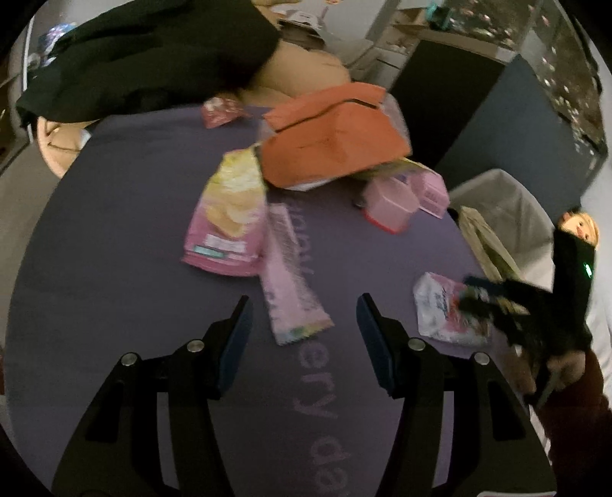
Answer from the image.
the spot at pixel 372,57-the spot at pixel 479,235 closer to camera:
the spot at pixel 479,235
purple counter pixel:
114,229
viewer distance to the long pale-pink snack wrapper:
157 mm
